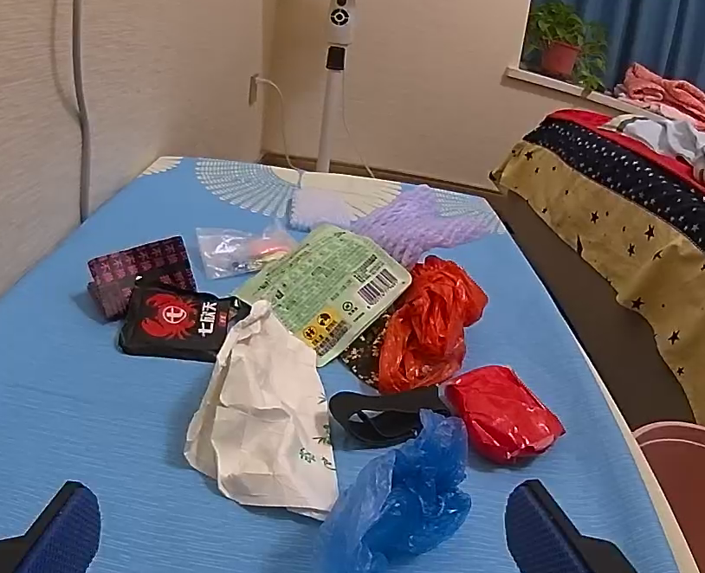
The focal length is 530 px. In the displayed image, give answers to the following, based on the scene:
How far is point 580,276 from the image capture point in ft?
2.96

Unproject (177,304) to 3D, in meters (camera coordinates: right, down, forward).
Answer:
(-0.126, 0.012, 0.372)

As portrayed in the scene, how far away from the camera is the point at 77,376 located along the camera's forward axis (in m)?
0.30

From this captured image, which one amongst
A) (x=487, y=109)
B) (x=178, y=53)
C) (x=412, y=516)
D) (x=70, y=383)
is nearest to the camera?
(x=412, y=516)

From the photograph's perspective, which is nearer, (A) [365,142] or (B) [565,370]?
(B) [565,370]

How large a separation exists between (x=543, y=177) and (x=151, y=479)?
3.566ft

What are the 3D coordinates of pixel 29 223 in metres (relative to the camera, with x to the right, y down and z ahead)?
(-0.265, -0.058, 0.383)

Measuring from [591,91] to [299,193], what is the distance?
1.40 metres

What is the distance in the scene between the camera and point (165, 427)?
279 mm

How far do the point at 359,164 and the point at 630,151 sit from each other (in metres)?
1.03

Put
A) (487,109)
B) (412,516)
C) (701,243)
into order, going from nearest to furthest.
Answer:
(412,516)
(701,243)
(487,109)

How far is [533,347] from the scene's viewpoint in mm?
412

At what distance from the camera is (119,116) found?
0.53 meters

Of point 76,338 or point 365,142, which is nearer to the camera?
point 76,338

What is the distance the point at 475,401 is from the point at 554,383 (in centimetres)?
9.7

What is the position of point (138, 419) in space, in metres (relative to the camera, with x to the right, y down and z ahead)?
(-0.121, 0.074, 0.279)

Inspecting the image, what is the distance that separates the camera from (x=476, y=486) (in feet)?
0.91

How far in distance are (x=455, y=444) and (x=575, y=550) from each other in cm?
13.7

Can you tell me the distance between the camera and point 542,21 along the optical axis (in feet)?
5.44

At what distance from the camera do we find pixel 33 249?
1.292ft

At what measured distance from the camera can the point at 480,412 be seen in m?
0.30

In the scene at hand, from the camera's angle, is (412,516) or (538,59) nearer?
(412,516)

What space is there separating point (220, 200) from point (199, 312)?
255 mm
